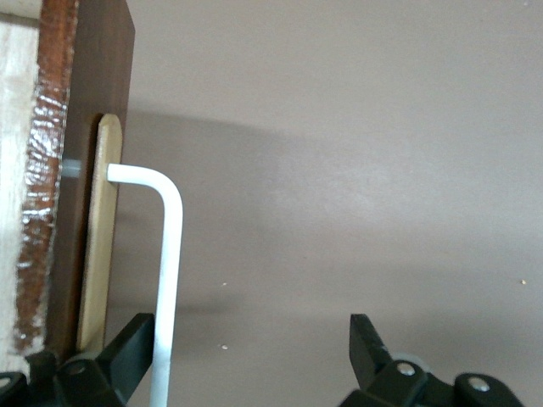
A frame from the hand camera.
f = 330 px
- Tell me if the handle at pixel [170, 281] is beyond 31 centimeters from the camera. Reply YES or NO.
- NO.
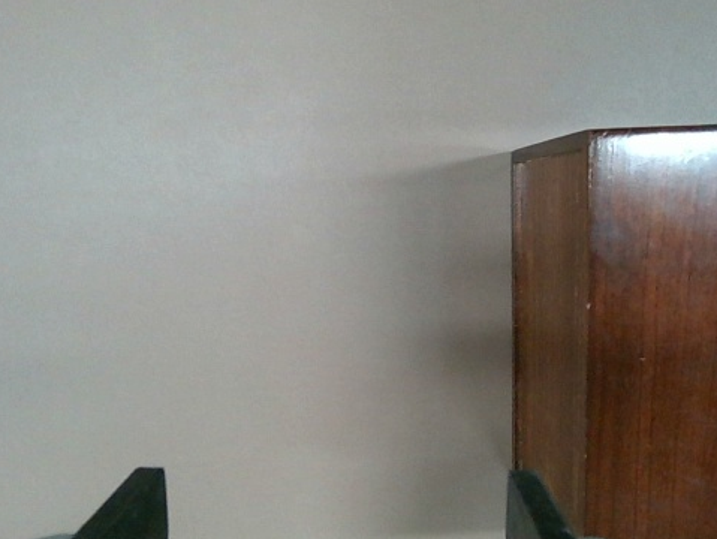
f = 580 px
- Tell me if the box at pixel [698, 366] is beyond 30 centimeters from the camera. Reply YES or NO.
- YES.
